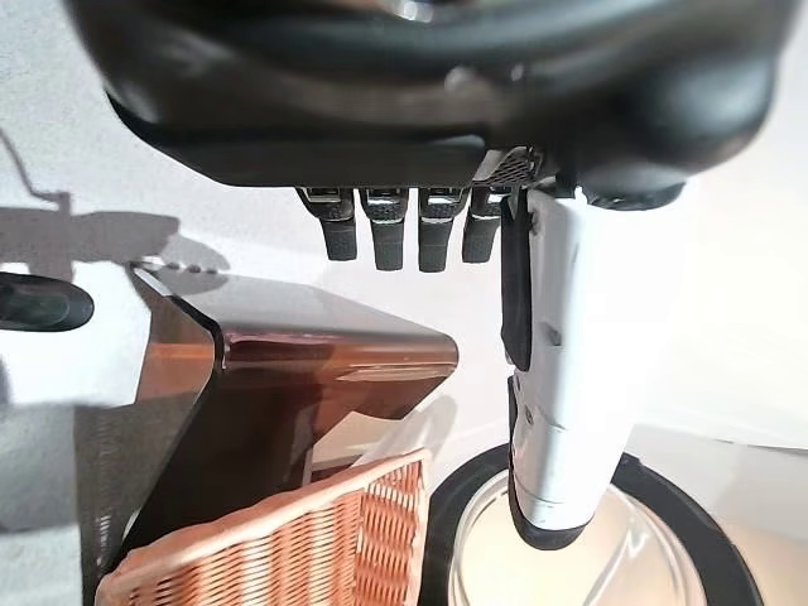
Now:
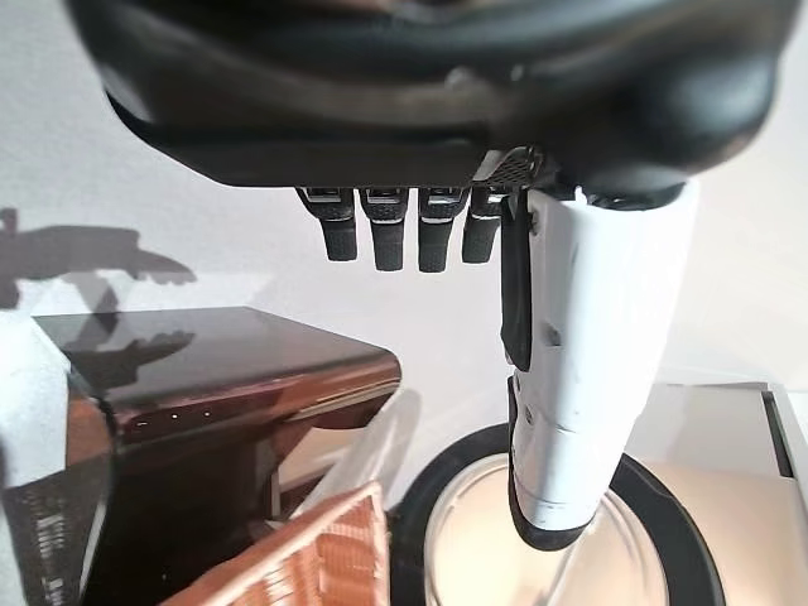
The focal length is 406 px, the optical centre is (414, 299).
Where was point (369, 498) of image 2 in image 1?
[419, 463]
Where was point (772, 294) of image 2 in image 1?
out of view
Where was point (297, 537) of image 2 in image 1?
[349, 481]
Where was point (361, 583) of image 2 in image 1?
[398, 549]
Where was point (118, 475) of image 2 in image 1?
[213, 383]
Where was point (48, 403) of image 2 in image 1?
[132, 340]
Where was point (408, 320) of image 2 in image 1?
[455, 326]
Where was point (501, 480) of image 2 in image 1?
hidden
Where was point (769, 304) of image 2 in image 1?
out of view
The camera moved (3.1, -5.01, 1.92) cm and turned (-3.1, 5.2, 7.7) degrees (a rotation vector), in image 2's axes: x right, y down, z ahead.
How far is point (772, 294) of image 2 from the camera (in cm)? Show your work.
Match in image 1: out of view, so can't triangulate
Depth ≈ 136.5 cm
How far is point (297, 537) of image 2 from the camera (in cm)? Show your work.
Match in image 1: (349, 481)
Lens distortion: small
With the camera's turn undone = (349, 481) rotated by (3.1, -5.2, -7.7) degrees = (336, 467)
Disparity in y = 467 − 537 = -70 px
Pixels from centre = 467 − 299 = 168 px
Depth = (focal length × move down − pixels from centre × move ahead) ÷ disparity = (406 × (-5.01) − 168 × 1.92) ÷ (-70) = (-2034.06 − 322.56) ÷ (-70) = -2356.62 ÷ (-70) = 33.7 cm
